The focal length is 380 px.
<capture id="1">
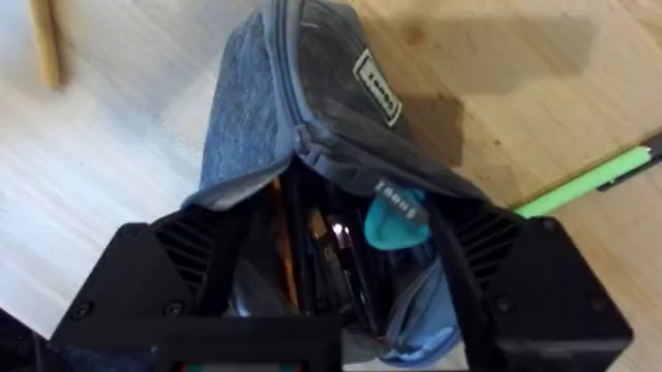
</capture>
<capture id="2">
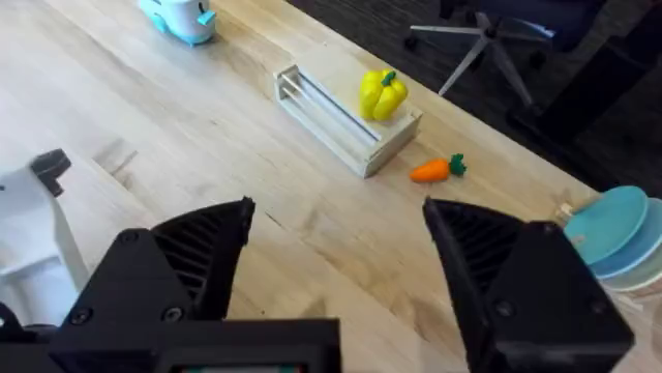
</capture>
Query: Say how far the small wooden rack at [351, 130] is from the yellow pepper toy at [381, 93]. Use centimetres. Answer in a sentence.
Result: The distance of the small wooden rack at [351, 130] from the yellow pepper toy at [381, 93] is about 8.0cm.
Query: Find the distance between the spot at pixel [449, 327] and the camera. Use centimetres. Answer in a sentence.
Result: The range from the camera to the spot at pixel [449, 327] is 44.7cm.
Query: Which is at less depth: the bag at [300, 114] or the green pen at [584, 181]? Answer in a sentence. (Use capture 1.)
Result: Of the bag at [300, 114] and the green pen at [584, 181], nearest the camera position is the bag.
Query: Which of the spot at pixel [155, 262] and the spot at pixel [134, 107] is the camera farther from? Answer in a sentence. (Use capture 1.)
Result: Between the spot at pixel [134, 107] and the spot at pixel [155, 262], the one that lies farther from the camera is the spot at pixel [134, 107].
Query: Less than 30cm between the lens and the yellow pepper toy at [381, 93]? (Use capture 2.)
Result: no
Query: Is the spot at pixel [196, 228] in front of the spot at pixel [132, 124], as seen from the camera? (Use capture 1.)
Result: yes
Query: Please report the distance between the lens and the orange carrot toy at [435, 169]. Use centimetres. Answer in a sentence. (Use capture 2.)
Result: The estimated depth of the orange carrot toy at [435, 169] from the camera is 51.4cm.
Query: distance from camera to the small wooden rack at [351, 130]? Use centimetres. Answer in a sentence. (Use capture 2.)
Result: Relative to the camera, the small wooden rack at [351, 130] sits at a depth of 52.3cm.
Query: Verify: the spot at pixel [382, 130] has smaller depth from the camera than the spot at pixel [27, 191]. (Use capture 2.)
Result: no
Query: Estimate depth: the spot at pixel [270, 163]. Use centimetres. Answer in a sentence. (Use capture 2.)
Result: Judging by eye, the spot at pixel [270, 163] is 53.3cm from the camera.
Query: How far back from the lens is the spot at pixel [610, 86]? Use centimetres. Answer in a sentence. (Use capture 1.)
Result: The camera is separated from the spot at pixel [610, 86] by 21.6cm.
